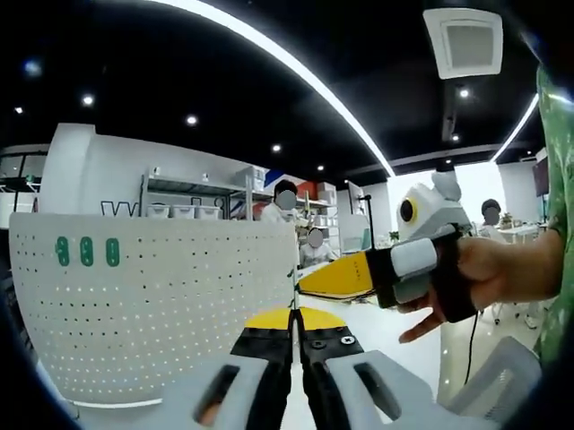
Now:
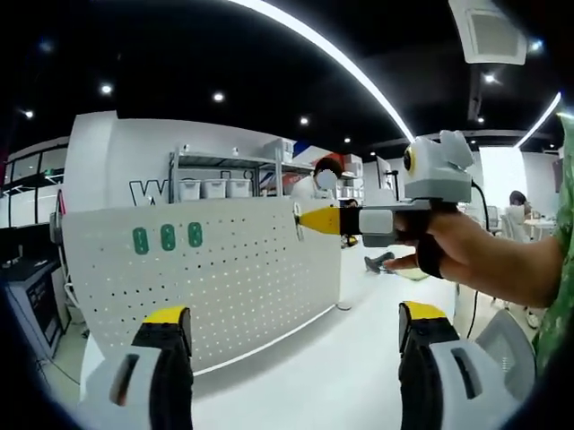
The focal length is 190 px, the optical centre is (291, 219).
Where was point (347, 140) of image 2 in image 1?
[320, 167]
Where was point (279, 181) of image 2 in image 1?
[249, 209]
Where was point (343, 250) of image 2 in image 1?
hidden
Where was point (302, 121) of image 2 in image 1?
[275, 148]
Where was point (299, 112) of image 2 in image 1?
[271, 139]
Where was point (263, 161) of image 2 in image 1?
[233, 189]
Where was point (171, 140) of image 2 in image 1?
[145, 162]
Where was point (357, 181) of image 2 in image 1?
[331, 209]
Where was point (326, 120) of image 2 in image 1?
[299, 147]
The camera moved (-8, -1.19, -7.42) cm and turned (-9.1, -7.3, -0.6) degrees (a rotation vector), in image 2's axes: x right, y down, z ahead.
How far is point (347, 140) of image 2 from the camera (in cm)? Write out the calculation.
Match in image 1: (320, 167)
Lens distortion: too large to triangulate
Depth by eye: about 450.7 cm
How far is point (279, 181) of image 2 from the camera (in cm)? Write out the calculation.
Match in image 1: (249, 209)
Lens distortion: small
With the camera's turn undone = (249, 209) rotated by (9.1, 7.3, 0.6) degrees = (274, 178)
Disparity in x = 274 - 279 = -5 px, too small to triangulate
Depth by eye: about 272.7 cm
